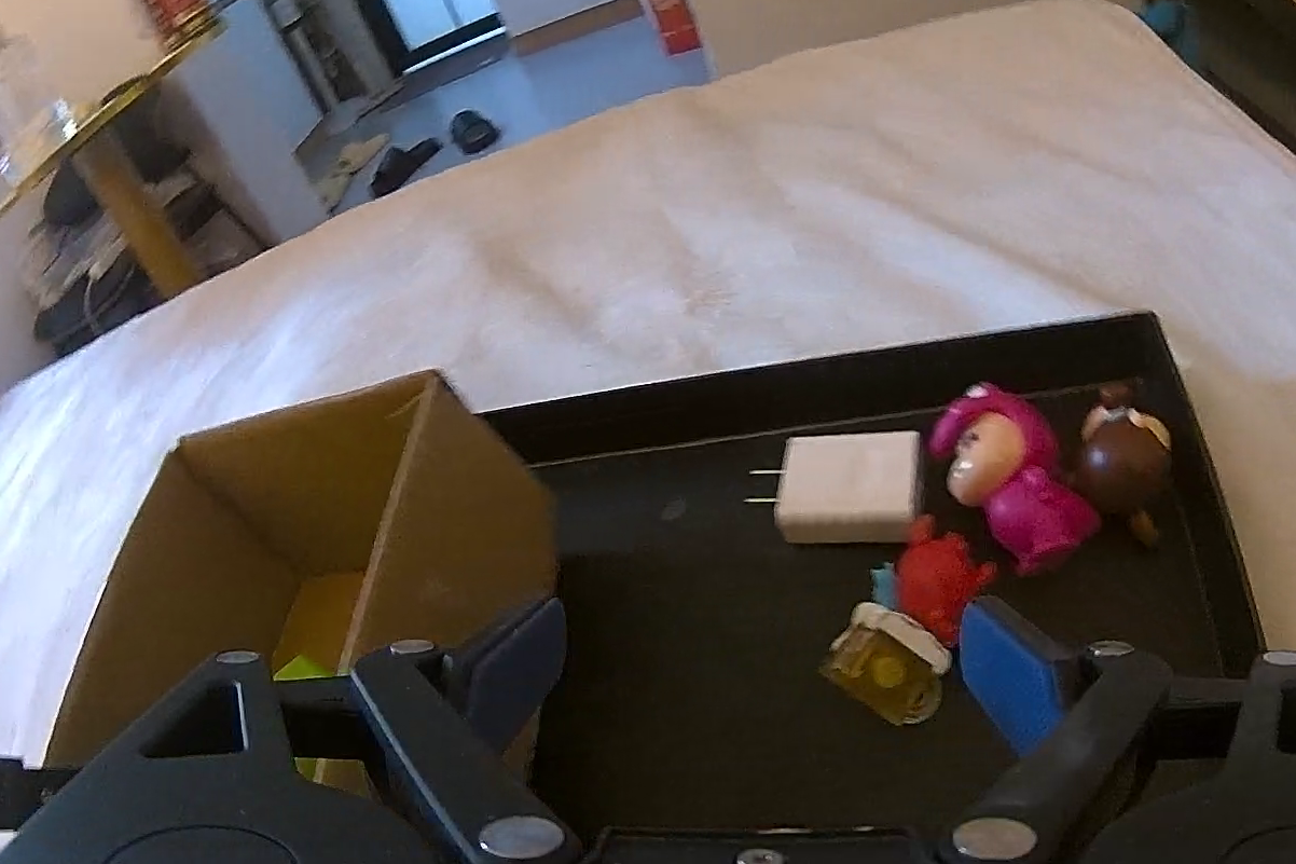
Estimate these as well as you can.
Which direction on screen, down or up, brings the box at pixel (x=345, y=526) to the black tray at pixel (x=692, y=707)? -> down
Is the width of the white charger at pixel (x=854, y=487) greater than 100 mm? (yes/no) -> no
To get the box at pixel (x=345, y=526) to the horizontal middle of the wrist-camera image, which way does it need to be moved sideways? -> right
Against the black tray at pixel (x=692, y=707), is the box at pixel (x=345, y=526) positioned right or left in this shot? -> left
